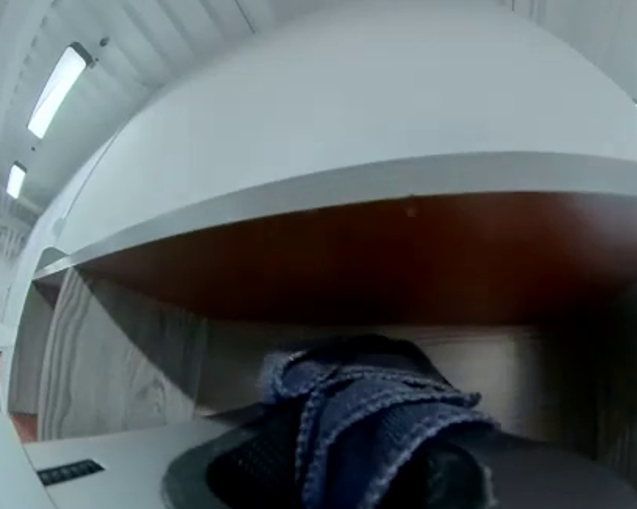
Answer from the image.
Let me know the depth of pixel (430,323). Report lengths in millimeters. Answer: Pixel (430,323) sits about 145 mm away.
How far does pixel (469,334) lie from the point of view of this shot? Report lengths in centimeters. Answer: 14 cm or so.
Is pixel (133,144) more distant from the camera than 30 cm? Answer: yes
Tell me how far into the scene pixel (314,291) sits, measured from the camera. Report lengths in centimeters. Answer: Pixel (314,291) sits about 11 cm away.
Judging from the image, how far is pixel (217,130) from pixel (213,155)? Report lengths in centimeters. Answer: Roughly 10 cm in a straight line.
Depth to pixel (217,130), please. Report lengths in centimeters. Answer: Somewhere near 47 cm.
